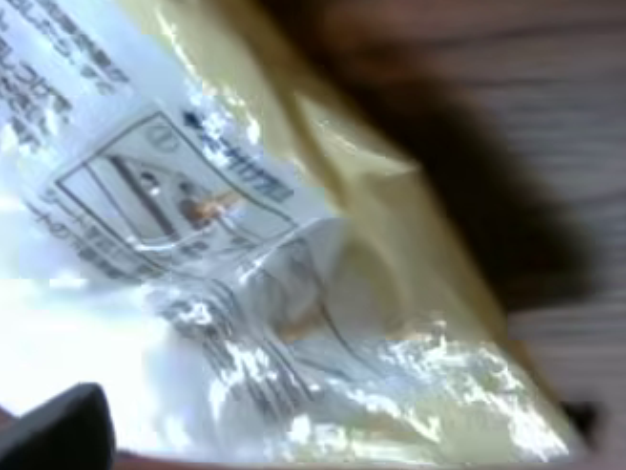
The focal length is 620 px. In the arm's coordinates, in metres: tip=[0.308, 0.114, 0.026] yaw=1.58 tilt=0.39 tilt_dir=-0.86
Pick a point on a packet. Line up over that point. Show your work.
Packet: pixel (94, 203)
Spot straight below the gripper: (407, 340)
Error right in the image ≈ -0.053 m
Error up in the image ≈ 0.020 m
Image right, in the arm's axes = (cos(yaw), sin(yaw)) = (cos(1.58), sin(1.58)) = (-0.009, 1.000)
Image up, in the arm's axes = (-sin(yaw), cos(yaw)) = (-1.000, -0.009)
Move = error right × image right + error up × image up = -0.053 × (-0.009, 1.000) + 0.020 × (-1.000, -0.009) = (-0.020, -0.053) m
Goal = tip + move = (0.308, 0.114) + (-0.020, -0.053) = (0.288, 0.061) m
Distance to move = √((-0.020)² + (-0.053)²) = 0.057 m
Lined up before moving (within 0.02 m)? 0.057 ≥ 0.02, so no
